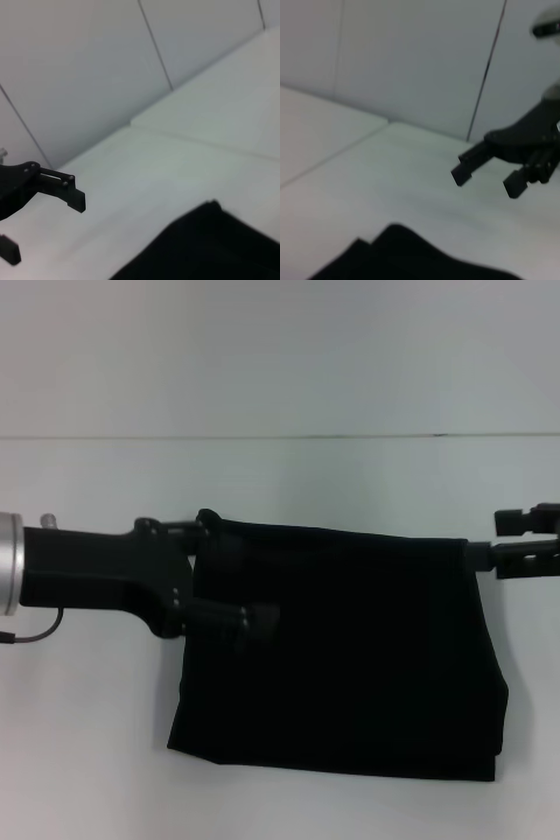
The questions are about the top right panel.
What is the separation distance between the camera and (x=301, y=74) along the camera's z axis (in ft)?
3.151

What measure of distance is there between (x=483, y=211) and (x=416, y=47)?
42.9 centimetres

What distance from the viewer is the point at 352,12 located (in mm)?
868

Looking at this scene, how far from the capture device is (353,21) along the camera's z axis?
873mm

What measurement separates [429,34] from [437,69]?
81 millimetres

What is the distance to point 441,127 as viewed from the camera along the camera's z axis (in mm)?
886

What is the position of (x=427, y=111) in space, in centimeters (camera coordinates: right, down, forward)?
(2.0, -7.1, 88.4)

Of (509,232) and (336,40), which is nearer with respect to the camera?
(509,232)

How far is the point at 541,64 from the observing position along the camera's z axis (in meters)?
0.770

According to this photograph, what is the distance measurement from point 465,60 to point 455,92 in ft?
0.254

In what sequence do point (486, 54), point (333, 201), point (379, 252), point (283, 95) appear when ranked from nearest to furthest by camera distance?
point (379, 252) < point (333, 201) < point (486, 54) < point (283, 95)

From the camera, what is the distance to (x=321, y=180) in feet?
1.975

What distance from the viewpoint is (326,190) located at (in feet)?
1.899

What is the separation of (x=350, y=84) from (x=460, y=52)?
0.299 meters

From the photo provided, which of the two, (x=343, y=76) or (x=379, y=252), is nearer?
(x=379, y=252)

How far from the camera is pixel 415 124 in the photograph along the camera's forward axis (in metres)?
0.910

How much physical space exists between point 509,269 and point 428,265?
0.398ft

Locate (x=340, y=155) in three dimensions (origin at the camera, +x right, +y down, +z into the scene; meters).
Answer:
(-0.158, 0.032, 0.707)

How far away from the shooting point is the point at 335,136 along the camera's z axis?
79.3cm

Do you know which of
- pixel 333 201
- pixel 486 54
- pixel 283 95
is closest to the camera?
pixel 333 201

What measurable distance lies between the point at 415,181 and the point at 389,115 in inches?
11.67

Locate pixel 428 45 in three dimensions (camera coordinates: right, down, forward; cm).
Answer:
(2.0, -22.2, 83.4)

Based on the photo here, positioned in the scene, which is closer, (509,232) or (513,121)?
(509,232)
